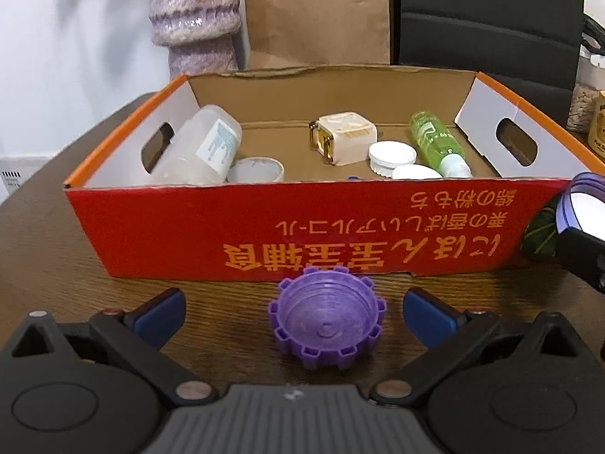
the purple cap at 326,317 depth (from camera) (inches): 6.0
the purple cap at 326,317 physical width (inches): 2.0
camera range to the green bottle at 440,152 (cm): 26.5
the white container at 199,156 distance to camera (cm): 20.5
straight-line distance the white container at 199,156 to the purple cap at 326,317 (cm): 12.3
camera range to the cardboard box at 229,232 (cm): 16.8
